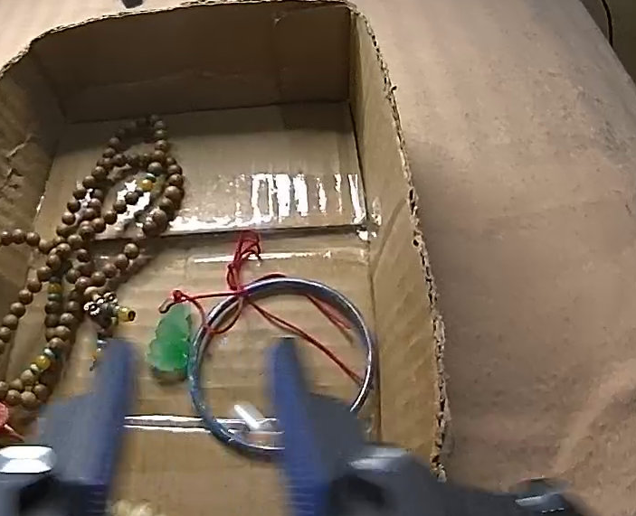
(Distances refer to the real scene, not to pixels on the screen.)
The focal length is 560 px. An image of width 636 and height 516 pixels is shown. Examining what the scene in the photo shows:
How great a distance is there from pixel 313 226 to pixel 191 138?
8.0cm

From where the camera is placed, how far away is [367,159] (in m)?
0.232

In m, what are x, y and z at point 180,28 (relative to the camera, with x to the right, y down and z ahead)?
(-0.061, -0.106, 0.235)

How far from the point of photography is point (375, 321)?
0.213m

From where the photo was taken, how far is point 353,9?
0.223m

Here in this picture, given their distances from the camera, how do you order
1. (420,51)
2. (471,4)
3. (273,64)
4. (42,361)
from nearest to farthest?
(42,361) < (273,64) < (420,51) < (471,4)

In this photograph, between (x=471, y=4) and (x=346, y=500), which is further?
(x=471, y=4)

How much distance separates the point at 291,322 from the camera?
0.217m

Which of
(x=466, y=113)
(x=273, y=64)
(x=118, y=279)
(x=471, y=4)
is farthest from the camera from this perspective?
(x=471, y=4)

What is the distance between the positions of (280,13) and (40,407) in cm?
19.7

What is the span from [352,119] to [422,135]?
3.7 cm

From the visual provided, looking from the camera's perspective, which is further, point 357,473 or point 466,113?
point 466,113

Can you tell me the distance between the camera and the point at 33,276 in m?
0.227

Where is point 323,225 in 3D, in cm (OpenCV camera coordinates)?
(0.2, -1.4, 23.6)

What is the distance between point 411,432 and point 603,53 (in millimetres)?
283

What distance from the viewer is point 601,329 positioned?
217mm

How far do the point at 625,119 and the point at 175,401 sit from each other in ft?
0.909

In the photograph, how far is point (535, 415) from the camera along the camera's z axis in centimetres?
20.2

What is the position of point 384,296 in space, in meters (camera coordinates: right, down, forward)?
(0.024, 0.014, 0.204)

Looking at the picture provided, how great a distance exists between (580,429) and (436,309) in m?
0.100

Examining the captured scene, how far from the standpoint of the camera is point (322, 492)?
7.7cm

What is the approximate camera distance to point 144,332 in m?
0.217

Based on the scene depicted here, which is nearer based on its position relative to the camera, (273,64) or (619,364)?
(619,364)
